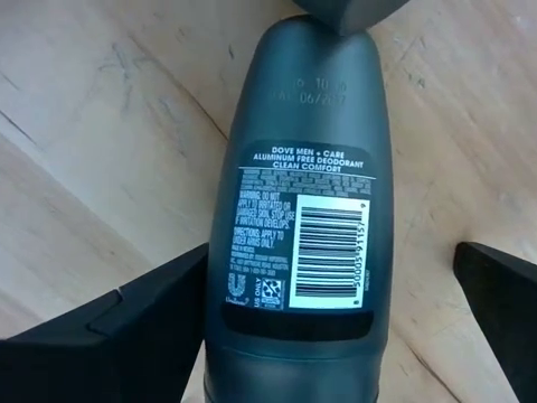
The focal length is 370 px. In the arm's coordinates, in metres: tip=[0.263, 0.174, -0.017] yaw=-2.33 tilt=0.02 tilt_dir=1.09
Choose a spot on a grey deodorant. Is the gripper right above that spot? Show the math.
Grey deodorant: at (307, 225)
Spot straight below the gripper: (349, 263)
Offset right in the image ≈ -0.011 m
Offset up in the image ≈ 0.026 m
Image right, in the arm's axes = (cos(yaw), sin(yaw)) = (cos(-2.33), sin(-2.33)) = (-0.688, -0.725)
Image up, in the arm's axes = (-sin(yaw), cos(yaw)) = (0.725, -0.688)
Move = offset right * image right + offset up * image up = -0.011 * (-0.688, -0.725) + 0.026 * (0.725, -0.688) = (0.026, -0.010) m
Goal = tip + move = (0.263, 0.174) + (0.026, -0.010) = (0.289, 0.164) m
Distance to move = sqrt(0.026^2 + (-0.010)^2) = 0.028 m
Lined up (within 0.02 m)? 0.028 >= 0.02, so no
